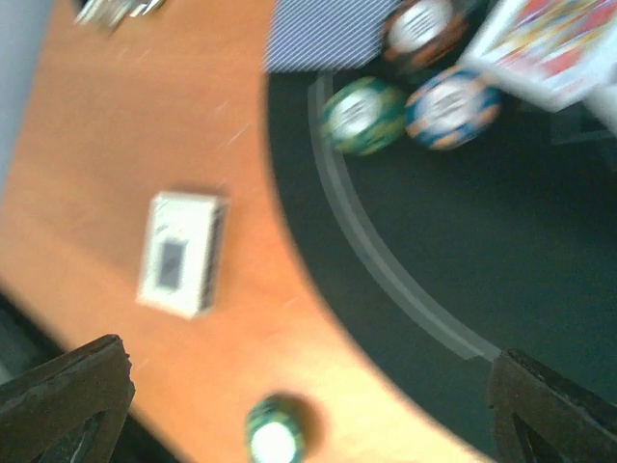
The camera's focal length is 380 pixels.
is the camera less than 600 millimetres away from pixel (90, 313)
Yes or no?
Yes.
Estimate how far pixel (398, 432) lies from pixel (77, 197) in the physical scene. Roughly is fine. Write numbers in words.
Three hundred eighty-six millimetres.
Could you estimate how far pixel (346, 234) is from the camera? Roughly is fine. Write numbers in words.
Two hundred forty-three millimetres.
From the camera, how far is pixel (452, 323)? Roughly is fine. Write numbers in words.
Two hundred seven millimetres.
Compute the depth of pixel (214, 238) in camera coordinates. Roughly is fine. Write numbers in words.
Two hundred eighty-nine millimetres.
Can you tell how far pixel (77, 197) is from the camera? Roughly is fine. Write numbers in words.
Four hundred four millimetres.
Distance of pixel (301, 297) from the lens? Roughly is fine. Write numbers in words.
Two hundred fifty-eight millimetres.
i need the depth for pixel (398, 432)
Roughly is fine. Write numbers in words.
Two hundred eighteen millimetres.
